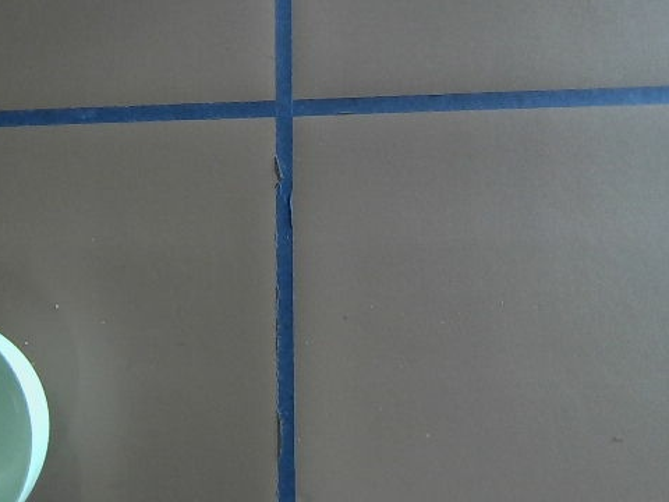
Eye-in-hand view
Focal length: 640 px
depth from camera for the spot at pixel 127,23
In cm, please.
I'd estimate 39.2 cm.
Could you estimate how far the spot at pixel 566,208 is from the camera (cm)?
That's 37.4 cm.
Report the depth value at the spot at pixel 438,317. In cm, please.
Its depth is about 37.4 cm.
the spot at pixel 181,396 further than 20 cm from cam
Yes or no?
Yes.
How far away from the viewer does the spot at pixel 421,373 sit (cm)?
The spot at pixel 421,373 sits about 37.3 cm away.
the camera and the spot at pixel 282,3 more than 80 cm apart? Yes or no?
No.
